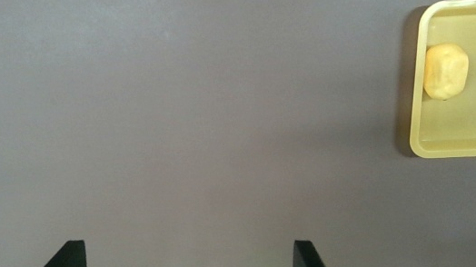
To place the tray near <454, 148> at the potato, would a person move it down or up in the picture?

Up

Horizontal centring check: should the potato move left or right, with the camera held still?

Left

